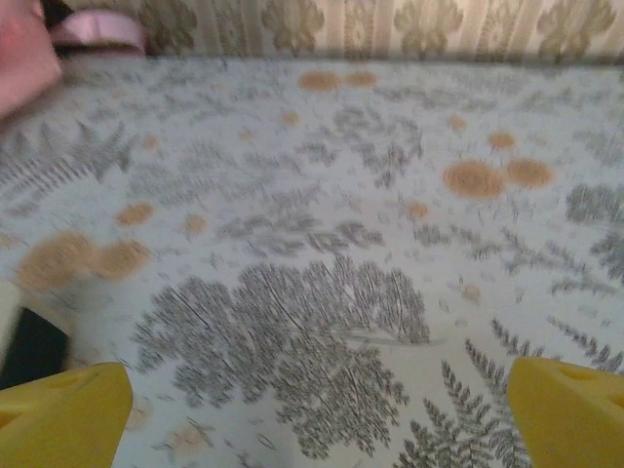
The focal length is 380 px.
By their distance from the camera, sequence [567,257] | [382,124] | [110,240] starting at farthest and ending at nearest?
[382,124] > [110,240] > [567,257]

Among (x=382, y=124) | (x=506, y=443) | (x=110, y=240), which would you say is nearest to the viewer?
(x=506, y=443)

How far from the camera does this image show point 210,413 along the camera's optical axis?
0.175 metres

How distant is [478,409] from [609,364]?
71mm

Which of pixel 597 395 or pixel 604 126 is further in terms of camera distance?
pixel 604 126

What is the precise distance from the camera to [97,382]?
8.1 centimetres

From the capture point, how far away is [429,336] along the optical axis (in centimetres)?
19.5

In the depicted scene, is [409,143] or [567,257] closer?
[567,257]

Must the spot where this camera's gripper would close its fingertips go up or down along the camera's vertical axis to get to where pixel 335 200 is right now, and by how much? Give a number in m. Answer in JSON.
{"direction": "up", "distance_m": 0.058}

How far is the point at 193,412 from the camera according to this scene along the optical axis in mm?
175

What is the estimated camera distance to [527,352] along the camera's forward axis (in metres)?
0.187

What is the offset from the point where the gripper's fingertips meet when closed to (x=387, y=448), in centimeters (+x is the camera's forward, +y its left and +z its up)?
(6.9, -3.0, -5.7)

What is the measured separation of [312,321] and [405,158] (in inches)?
5.88

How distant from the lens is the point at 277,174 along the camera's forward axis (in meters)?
0.281

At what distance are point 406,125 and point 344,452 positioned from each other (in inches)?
9.67

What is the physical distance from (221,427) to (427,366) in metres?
0.101

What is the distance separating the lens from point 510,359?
18.5cm

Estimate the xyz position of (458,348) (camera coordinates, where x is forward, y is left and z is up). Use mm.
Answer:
(190, -72, -58)

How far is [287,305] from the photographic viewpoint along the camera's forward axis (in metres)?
0.209

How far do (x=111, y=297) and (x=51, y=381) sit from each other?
0.492ft

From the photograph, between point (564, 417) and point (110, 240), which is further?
point (110, 240)

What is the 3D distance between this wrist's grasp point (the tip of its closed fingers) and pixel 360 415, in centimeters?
9.3

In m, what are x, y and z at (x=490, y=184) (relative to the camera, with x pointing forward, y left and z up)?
(0.264, -0.123, 0.034)

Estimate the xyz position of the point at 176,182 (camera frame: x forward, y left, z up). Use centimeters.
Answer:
(27.9, 10.1, 3.7)

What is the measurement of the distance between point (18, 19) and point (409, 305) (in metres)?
0.403

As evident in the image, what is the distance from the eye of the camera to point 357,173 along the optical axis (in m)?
0.278

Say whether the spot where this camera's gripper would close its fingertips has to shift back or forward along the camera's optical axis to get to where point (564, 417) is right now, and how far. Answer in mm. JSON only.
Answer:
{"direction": "back", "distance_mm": 19}
